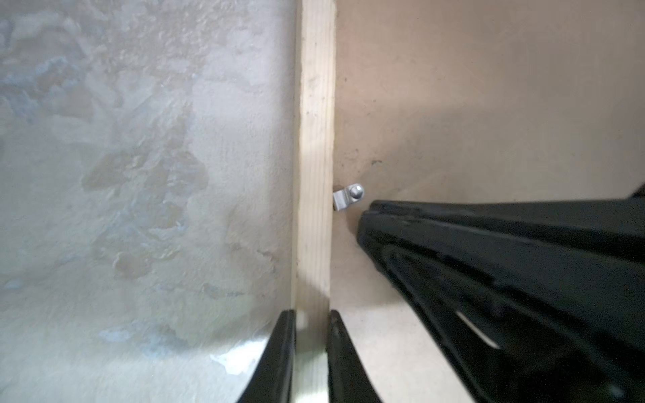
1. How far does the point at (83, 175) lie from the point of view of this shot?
roughly 95 mm
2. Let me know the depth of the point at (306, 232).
roughly 95 mm
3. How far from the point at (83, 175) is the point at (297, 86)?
roughly 98 mm
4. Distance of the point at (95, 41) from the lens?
roughly 94 mm
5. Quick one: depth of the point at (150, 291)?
roughly 102 mm
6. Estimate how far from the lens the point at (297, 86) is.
roughly 99 mm
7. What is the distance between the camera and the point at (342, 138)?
roughly 109 mm
